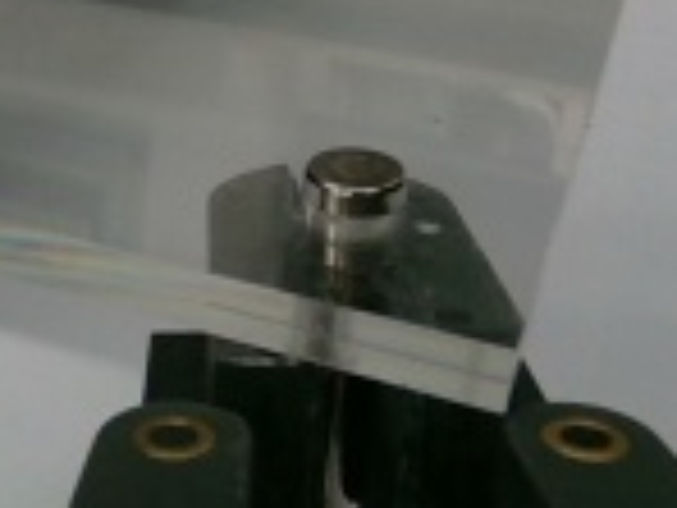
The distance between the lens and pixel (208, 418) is 7.6 centimeters.
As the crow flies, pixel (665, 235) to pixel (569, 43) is 4.5 centimeters.
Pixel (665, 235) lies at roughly 18.0 centimeters from the camera.
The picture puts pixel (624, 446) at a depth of 7.6 centimeters.
